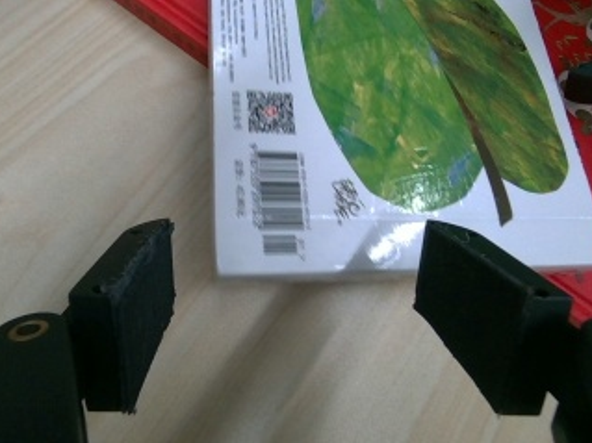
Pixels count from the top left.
range to the spot at [333, 225]: 11.8cm
depth at the spot at [119, 312]: 6.3cm
the spot at [101, 28] range from camera: 14.3cm
the spot at [110, 173] depth (from camera): 13.0cm
the spot at [160, 67] camera range: 14.5cm
the spot at [4, 310] z-depth: 11.1cm
